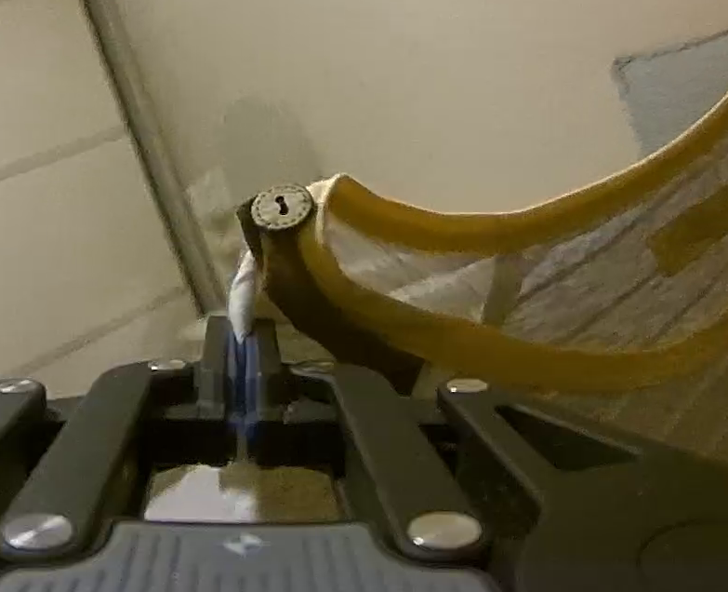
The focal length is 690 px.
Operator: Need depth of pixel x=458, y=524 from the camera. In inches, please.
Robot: Approx. 2.7 in
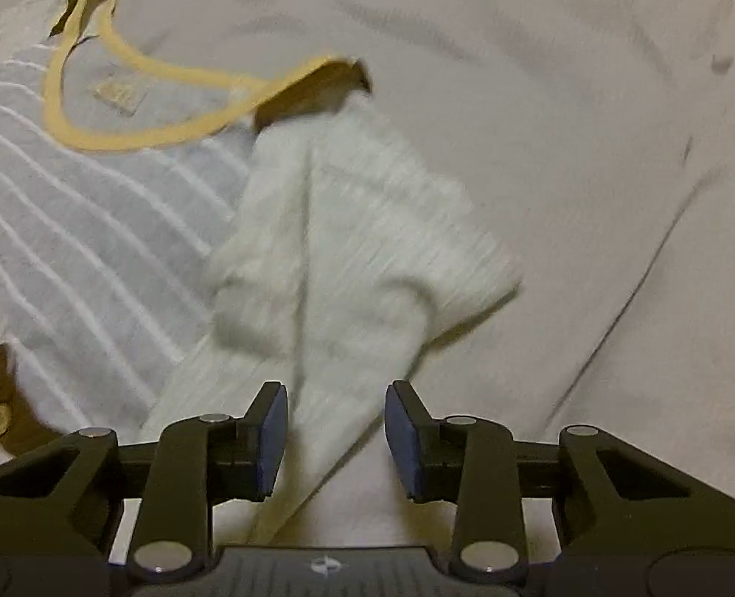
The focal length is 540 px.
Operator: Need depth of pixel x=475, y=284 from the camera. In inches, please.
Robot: Approx. 6.9 in
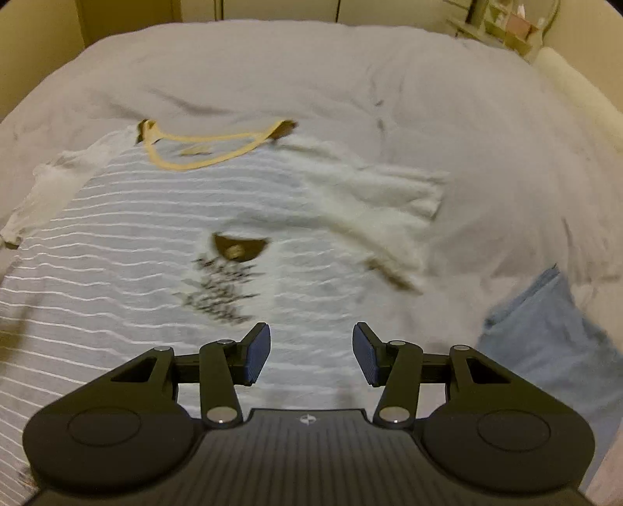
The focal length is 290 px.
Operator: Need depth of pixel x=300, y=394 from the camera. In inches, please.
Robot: Approx. 7.9 in
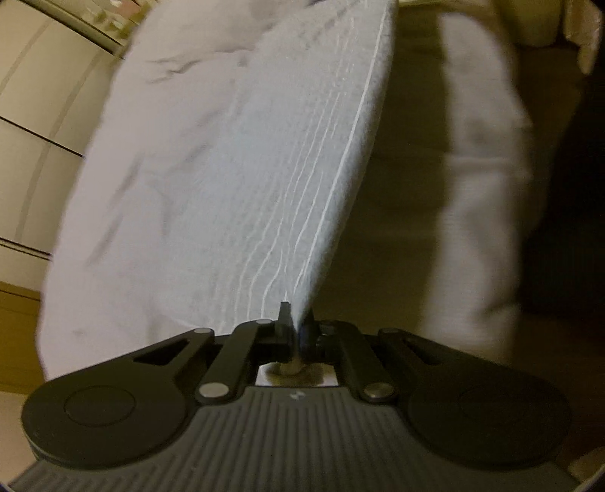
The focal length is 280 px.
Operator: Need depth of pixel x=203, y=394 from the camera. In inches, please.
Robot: Approx. 2.3 in
